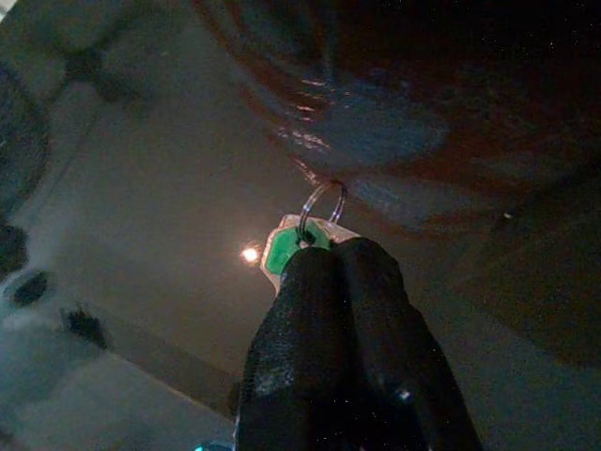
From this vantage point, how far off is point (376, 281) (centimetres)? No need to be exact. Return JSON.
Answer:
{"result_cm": 7}
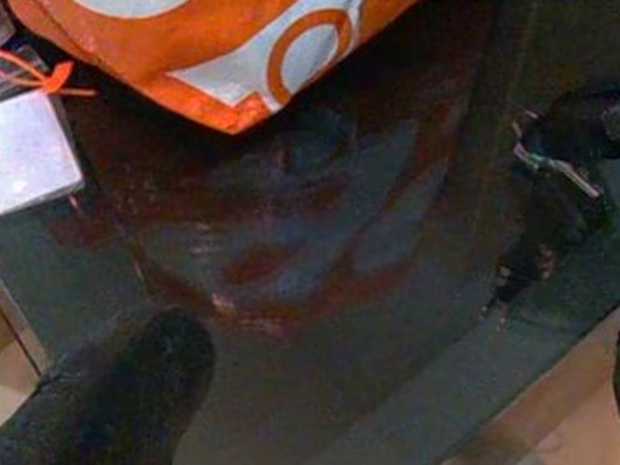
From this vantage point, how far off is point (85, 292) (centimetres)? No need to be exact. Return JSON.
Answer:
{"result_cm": 33}
